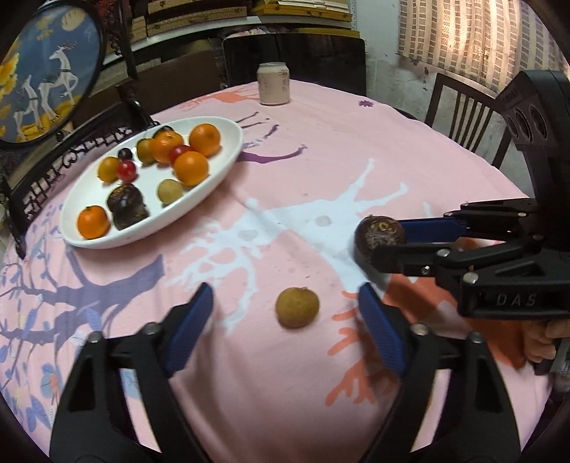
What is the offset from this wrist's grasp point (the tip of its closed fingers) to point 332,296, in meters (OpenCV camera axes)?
(0.031, 0.011, 0.004)

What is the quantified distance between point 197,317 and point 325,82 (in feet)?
6.519

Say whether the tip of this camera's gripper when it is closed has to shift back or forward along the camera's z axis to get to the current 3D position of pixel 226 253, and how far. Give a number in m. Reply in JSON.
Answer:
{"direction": "forward", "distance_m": 0.030}

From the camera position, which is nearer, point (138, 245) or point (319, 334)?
point (319, 334)

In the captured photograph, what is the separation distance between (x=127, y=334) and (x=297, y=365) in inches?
4.72

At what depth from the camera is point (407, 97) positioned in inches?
44.41

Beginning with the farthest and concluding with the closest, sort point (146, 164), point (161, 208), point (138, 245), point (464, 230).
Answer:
point (146, 164)
point (161, 208)
point (138, 245)
point (464, 230)

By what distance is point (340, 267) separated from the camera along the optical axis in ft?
0.485

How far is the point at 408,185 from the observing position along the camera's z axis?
0.676ft

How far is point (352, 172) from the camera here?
0.224 metres

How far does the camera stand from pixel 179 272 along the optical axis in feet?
0.489

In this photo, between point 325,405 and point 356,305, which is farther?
point 356,305

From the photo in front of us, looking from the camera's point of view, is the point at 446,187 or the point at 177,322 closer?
the point at 177,322

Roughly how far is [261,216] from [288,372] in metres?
0.123

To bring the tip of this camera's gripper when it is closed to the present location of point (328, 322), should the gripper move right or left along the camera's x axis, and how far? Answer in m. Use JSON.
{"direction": "right", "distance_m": 0.027}

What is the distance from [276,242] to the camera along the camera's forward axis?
0.166 m

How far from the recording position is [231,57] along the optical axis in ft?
2.718

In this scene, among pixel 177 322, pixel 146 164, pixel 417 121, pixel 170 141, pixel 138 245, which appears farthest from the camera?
pixel 417 121

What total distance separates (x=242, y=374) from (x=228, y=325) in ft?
0.107

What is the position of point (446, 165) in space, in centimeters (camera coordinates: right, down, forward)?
(22.1, -8.2, 23.1)

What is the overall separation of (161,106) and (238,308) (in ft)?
3.734

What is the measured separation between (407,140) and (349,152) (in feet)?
0.364

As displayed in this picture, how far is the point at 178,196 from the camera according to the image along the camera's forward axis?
0.183 meters

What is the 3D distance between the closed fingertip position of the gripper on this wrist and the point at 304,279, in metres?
0.020

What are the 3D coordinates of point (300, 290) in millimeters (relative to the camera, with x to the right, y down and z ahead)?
(9, 37, 123)

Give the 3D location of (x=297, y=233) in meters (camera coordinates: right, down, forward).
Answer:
(0.009, 0.006, 0.167)

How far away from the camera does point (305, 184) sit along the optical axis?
21.4 centimetres
